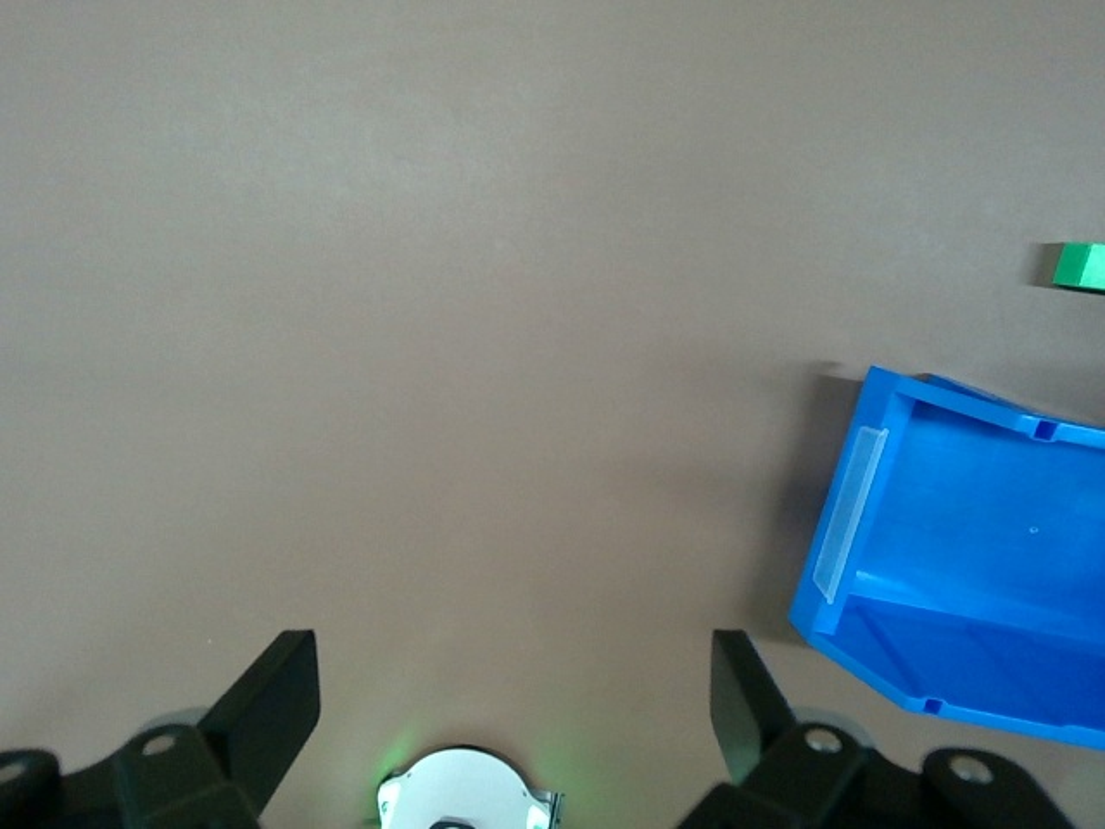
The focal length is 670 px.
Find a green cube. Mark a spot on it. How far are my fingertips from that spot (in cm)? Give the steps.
Where the fingertips would meet: pixel (515, 675), depth: about 16.4 cm
Green cube: pixel (1079, 268), depth: about 54.0 cm
Forward = object depth - fingertip depth = 54.0 - 16.4 = 37.6 cm
Right of the fingertips: about 43.6 cm
Down from the fingertips: about -18.7 cm
Straight-line distance = sqrt(forward^2 + right^2 + down^2) = sqrt(37.6^2 + 43.6^2 + (-18.7)^2) = 60.5 cm
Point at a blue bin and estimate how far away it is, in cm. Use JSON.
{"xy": [953, 586], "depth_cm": 63.3}
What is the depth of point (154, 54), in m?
0.562
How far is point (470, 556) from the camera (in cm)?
66.1
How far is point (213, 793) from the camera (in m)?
0.088
